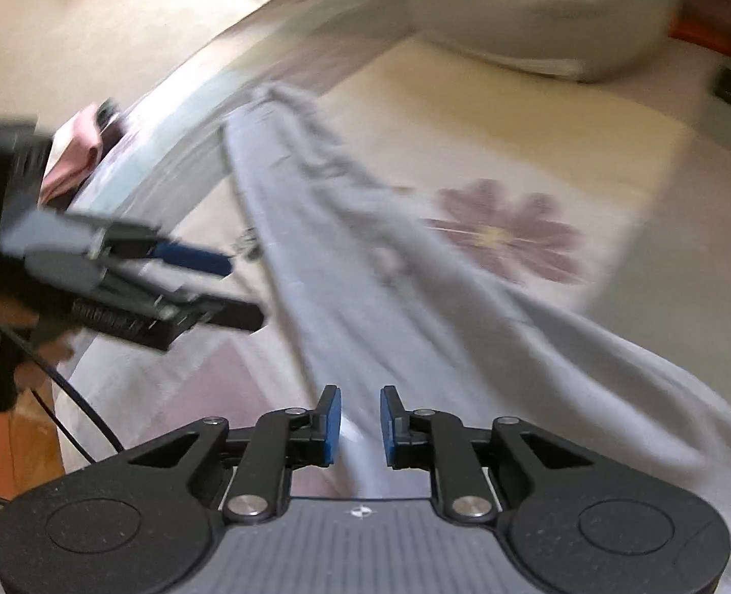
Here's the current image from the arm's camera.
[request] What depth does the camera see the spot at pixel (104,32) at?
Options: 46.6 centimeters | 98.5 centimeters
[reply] 98.5 centimeters
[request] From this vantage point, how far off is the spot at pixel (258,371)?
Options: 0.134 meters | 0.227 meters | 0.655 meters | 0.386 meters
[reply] 0.227 meters
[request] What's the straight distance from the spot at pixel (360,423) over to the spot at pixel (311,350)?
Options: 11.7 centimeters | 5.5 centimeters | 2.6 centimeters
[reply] 5.5 centimeters
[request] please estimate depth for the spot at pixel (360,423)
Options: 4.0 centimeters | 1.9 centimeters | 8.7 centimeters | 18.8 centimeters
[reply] 18.8 centimeters
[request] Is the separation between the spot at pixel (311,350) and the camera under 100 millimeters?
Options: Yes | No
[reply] No
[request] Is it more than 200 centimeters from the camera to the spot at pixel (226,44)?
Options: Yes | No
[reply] No
